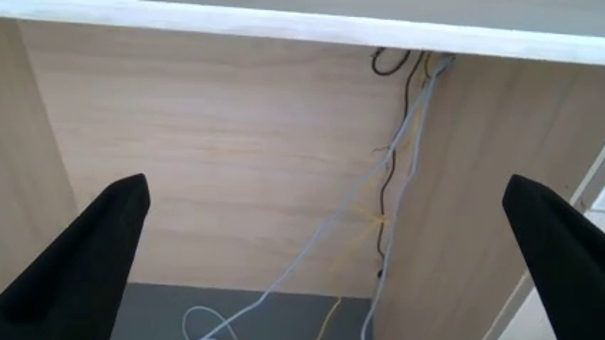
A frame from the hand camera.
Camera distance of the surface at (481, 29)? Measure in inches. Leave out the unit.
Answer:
11.8
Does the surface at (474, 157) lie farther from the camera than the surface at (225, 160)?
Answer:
No
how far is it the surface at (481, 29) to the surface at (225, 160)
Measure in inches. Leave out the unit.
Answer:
29.6
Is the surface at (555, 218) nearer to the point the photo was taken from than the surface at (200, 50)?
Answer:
Yes
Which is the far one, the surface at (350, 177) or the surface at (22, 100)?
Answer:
surface at (350, 177)
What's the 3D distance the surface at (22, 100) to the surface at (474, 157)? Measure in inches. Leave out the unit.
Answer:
30.2
